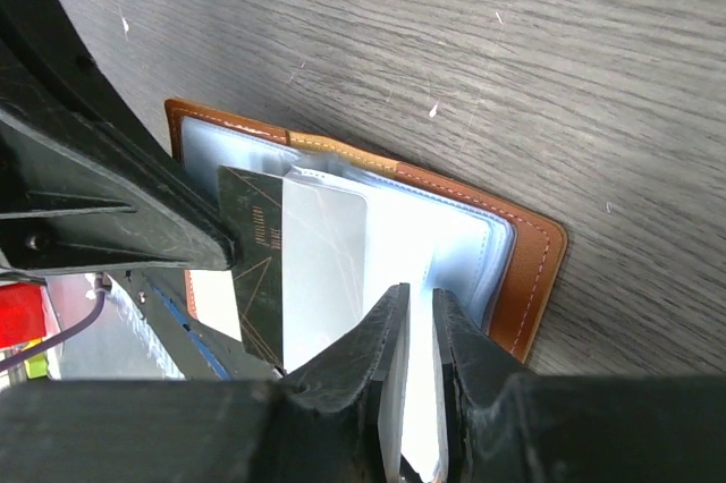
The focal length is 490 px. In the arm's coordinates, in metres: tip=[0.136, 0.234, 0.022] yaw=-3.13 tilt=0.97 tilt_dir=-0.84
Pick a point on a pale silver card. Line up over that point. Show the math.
Pale silver card: pixel (323, 255)
Where the gripper would land: (424, 297)
Offset right in the image ≈ -0.035 m
Offset up in the image ≈ 0.009 m
Image right, in the arm's axes = (cos(yaw), sin(yaw)) = (cos(-3.13), sin(-3.13)) = (-1.000, -0.012)
Image up, in the arm's axes = (-sin(yaw), cos(yaw)) = (0.012, -1.000)
Move = offset right × image right + offset up × image up = -0.035 × (-1.000, -0.012) + 0.009 × (0.012, -1.000) = (0.035, -0.009) m
New position = tip + move = (0.136, 0.234) + (0.035, -0.009) = (0.171, 0.225) m
Distance to move = √(0.035² + (-0.009)²) = 0.036 m
Lined up already (within 0.02 m)? 0.036 ≥ 0.02, so no
